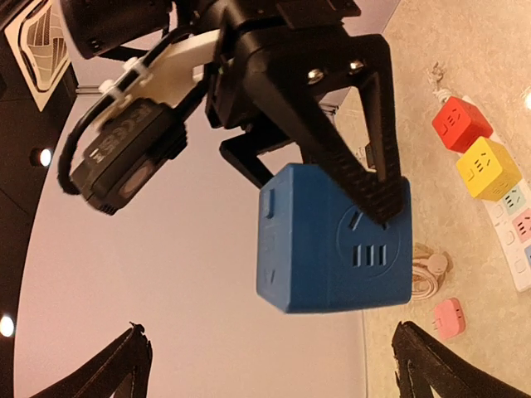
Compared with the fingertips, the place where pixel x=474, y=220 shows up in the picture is higher.
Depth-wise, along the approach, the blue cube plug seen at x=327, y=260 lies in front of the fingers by 1.0 in.
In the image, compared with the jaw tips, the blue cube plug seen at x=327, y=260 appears higher.
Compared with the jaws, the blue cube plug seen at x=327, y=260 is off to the right.
